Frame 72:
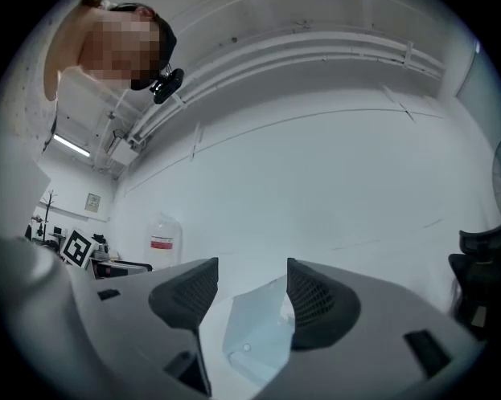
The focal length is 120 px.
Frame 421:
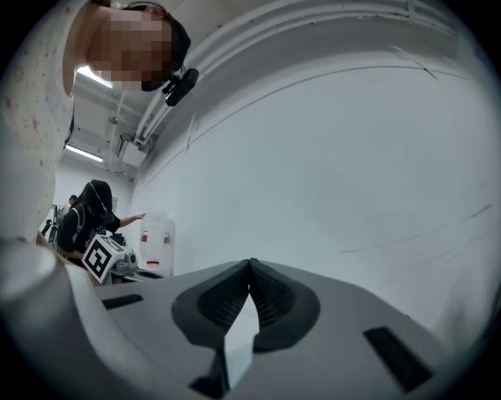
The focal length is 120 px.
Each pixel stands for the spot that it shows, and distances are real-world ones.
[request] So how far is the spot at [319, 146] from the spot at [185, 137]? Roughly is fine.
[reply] 1607 millimetres
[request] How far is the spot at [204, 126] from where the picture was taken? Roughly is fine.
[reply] 1119 millimetres
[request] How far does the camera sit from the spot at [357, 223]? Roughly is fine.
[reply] 355 millimetres
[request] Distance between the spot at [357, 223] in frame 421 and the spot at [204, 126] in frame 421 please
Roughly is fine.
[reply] 1454 millimetres
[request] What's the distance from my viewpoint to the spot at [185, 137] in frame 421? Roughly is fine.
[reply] 1399 millimetres
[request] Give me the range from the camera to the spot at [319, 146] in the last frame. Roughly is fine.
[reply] 496 millimetres
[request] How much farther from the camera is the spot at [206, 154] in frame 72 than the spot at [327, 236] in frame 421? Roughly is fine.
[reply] 807 millimetres
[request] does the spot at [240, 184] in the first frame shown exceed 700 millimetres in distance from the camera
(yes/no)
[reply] yes
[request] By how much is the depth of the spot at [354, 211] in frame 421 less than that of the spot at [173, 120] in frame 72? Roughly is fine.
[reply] 1633 millimetres
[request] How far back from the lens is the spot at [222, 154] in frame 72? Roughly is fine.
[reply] 1118 millimetres
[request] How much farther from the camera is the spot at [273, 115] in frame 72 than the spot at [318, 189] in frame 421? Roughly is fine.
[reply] 574 millimetres
